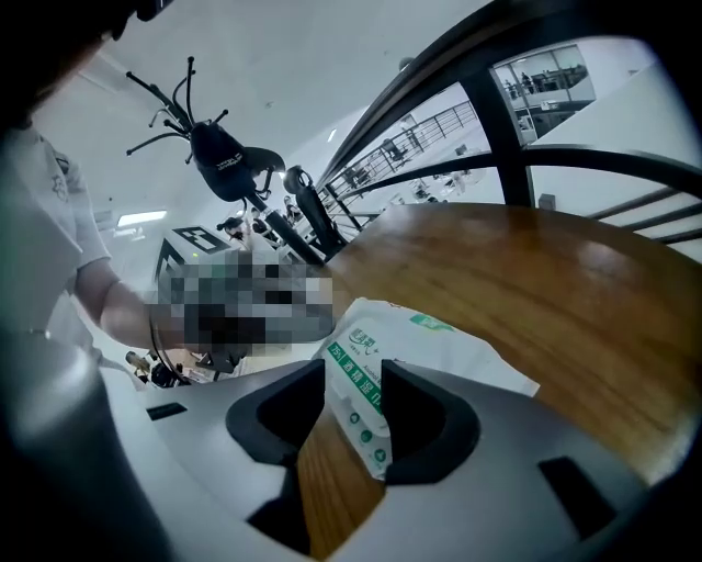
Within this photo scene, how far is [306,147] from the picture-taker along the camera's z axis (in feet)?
10.431

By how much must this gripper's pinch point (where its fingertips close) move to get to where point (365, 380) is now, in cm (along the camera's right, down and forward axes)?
(1.8, 2.8, 1.8)

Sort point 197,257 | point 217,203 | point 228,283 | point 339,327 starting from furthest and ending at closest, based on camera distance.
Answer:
point 217,203
point 339,327
point 228,283
point 197,257

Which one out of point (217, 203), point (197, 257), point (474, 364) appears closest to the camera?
point (474, 364)

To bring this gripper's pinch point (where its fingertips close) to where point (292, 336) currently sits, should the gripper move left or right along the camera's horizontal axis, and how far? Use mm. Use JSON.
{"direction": "left", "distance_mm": 49}

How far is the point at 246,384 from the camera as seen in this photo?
0.207ft

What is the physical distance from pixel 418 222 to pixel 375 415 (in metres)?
0.356

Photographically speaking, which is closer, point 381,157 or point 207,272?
point 207,272

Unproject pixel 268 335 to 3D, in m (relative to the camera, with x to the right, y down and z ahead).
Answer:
(-0.077, 0.049, 0.139)

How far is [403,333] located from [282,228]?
0.487 meters

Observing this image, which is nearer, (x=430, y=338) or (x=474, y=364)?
(x=474, y=364)

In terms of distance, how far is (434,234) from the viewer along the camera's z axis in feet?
0.912

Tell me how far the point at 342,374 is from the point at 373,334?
0.155ft

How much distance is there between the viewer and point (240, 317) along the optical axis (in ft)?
0.421

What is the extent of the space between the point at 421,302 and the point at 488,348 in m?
0.115

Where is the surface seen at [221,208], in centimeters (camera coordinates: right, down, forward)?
(-314.8, -175.7, 317.8)

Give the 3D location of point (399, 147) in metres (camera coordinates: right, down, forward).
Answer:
(1.326, -3.778, 3.865)

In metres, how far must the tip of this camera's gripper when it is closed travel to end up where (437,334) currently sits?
0.076

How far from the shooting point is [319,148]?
331.7 cm

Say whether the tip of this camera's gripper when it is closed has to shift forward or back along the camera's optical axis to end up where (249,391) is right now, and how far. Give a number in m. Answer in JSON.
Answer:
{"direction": "back", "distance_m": 0.047}

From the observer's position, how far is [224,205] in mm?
3187

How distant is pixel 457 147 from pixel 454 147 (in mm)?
114

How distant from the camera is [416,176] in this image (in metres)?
0.448

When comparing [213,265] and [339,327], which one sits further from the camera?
[339,327]

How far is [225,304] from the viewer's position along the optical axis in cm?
12.7

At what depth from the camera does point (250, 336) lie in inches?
5.42

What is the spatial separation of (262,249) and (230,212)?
103.47 inches
